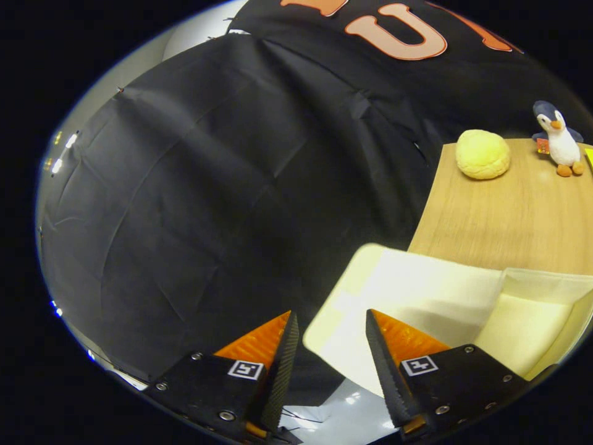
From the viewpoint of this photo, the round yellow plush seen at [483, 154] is 30.3 centimetres away.
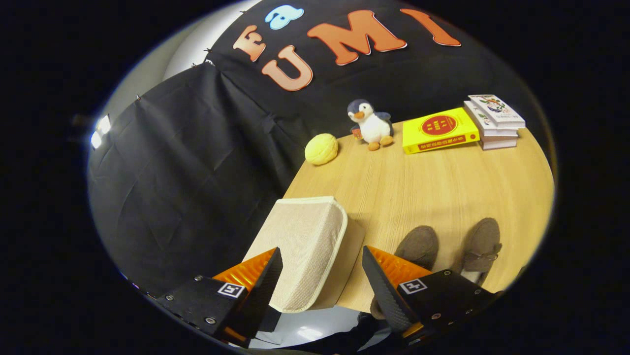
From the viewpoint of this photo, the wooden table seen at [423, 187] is 37.9 centimetres away.
